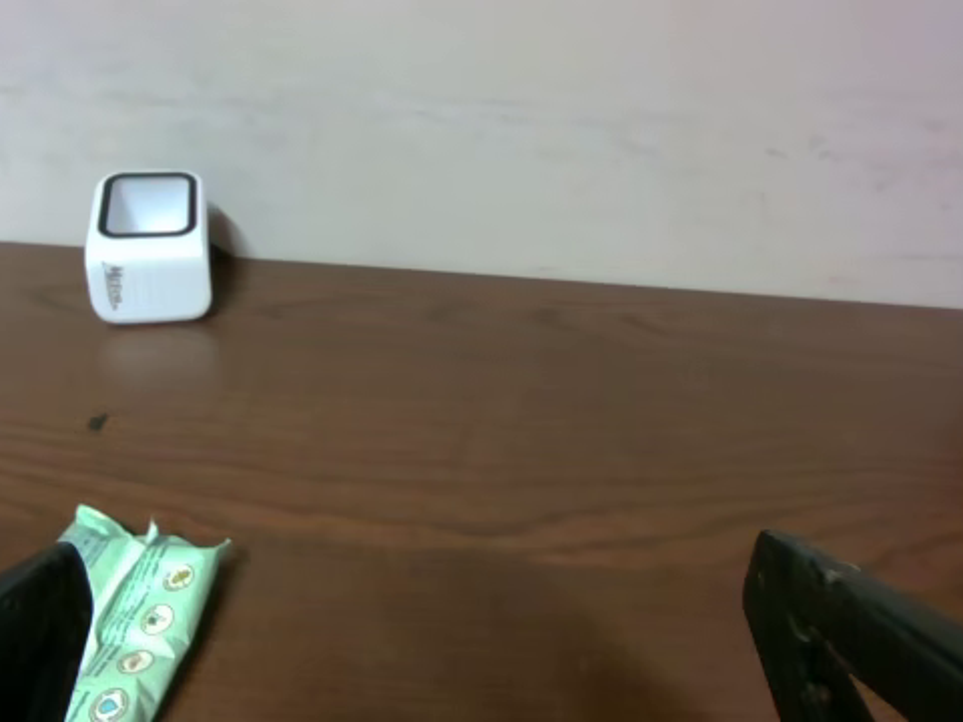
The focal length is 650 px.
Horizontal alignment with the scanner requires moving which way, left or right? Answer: left
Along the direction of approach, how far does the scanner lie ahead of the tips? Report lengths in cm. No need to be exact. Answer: 40
